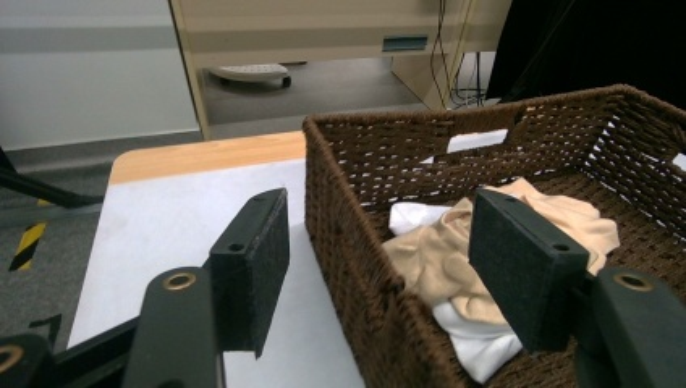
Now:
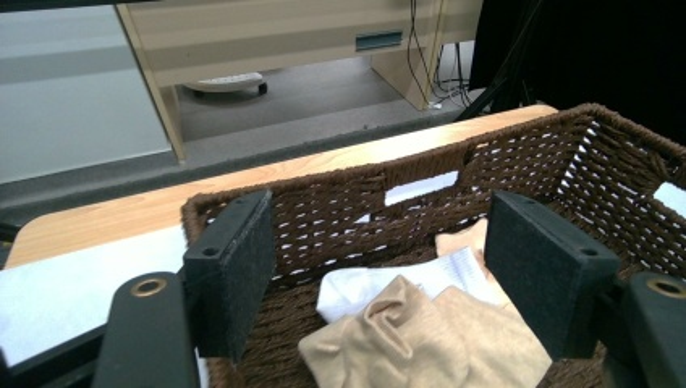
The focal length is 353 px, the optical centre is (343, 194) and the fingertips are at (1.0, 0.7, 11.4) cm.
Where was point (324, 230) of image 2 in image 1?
[397, 165]
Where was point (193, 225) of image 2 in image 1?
[316, 132]
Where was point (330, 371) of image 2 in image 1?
[407, 267]
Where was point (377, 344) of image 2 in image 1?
[452, 242]
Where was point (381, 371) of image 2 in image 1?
[455, 261]
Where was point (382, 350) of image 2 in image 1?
[456, 246]
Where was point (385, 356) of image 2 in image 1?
[459, 251]
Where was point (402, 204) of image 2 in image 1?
[460, 153]
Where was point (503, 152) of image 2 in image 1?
[546, 118]
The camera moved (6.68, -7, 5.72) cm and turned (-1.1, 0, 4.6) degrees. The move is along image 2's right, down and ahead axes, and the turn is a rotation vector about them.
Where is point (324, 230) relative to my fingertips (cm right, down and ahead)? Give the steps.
Match in image 1: (397, 165)
Lens distortion: small
Corrected for the turn = (397, 165) rotated by (1.1, 0, -4.6) degrees = (394, 154)
Parallax in y = 154 - 230 = -76 px
Pixels from centre = 154 - 194 = -40 px
Depth = (focal length * move down - pixels from centre * move ahead) / parallax = (353 * (-7) - (-40) * 5.72) / (-76) = (-2471 - (-228.8)) / (-76) = -2242.2 / (-76) = 29.5 cm
Right of the camera = (x - centre x) * depth / focal length = (324 - 343) * 29.5 / 353 = -1.6 cm
Down from the camera = (y - centre y) * depth / focal length = (230 - 194) * 29.5 / 353 = 3.0 cm
Offset = (right, down, depth) - fingertips = (-1.6, 3.0, 29.5) - (1.0, 0.7, 11.4) = (-2.6, 2.3, 18.1) cm
Is that point where the fingertips would close? no
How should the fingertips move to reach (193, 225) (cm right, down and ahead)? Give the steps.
Match in image 1: (316, 132)
Lens distortion: small
Corrected for the turn = (316, 132) rotated by (1.1, 0, -4.6) degrees = (311, 127)
Parallax in x = 311 - 193 = 118 px
Pixels from centre = 311 - 343 = -32 px
Depth = (focal length * move right - pixels from centre * move ahead) / parallax = (353 * 6.68 - (-32) * 5.72) / 118 = (2358.04 - (-183.04)) / 118 = 2541.08 / 118 = 21.5 cm
Right of the camera = (x - centre x) * depth / focal length = (193 - 343) * 21.5 / 353 = -9.1 cm
Down from the camera = (y - centre y) * depth / focal length = (225 - 194) * 21.5 / 353 = 1.9 cm
Offset = (right, down, depth) - fingertips = (-9.1, 1.9, 21.5) - (1.0, 0.7, 11.4) = (-10.1, 1.2, 10.1) cm
Is that point where the fingertips would close? no
